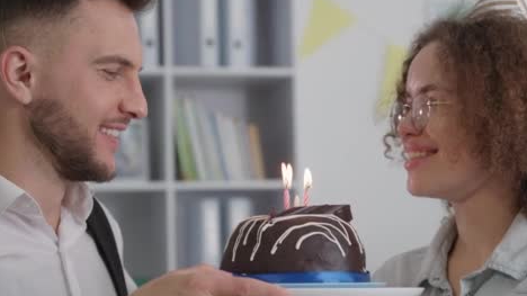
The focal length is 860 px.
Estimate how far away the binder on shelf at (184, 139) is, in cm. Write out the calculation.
Endpoints: (176, 98), (189, 180)
Physical span ≈ 32.5 cm
Span in the image = √((189 − 176)² + (180 − 98)²) = 83 px
Distance from the camera = focal length × physical span ÷ span in the image = 860 × 32.5 ÷ 83 = 336.7 cm
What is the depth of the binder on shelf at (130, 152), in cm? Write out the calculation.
Endpoints: (133, 120), (133, 179)
Physical span ≈ 22.9 cm
Span in the image = 179 − 120 = 59 px
Distance from the camera = focal length × physical span ÷ span in the image = 860 × 22.9 ÷ 59 = 333.8 cm
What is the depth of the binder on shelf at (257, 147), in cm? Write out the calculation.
Endpoints: (252, 123), (260, 179)
Physical span ≈ 23.2 cm
Span in the image = √((260 − 252)² + (179 − 123)²) = 57 px
Distance from the camera = focal length × physical span ÷ span in the image = 860 × 23.2 ÷ 57 = 350.0 cm
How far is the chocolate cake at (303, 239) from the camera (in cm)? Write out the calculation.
Endpoints: (223, 253), (365, 251)
Physical span ≈ 24.3 cm
Span in the image = √((365 − 223)² + (253 − 251)²) = 142 px
Distance from the camera = focal length × physical span ÷ span in the image = 860 × 24.3 ÷ 142 = 147.2 cm
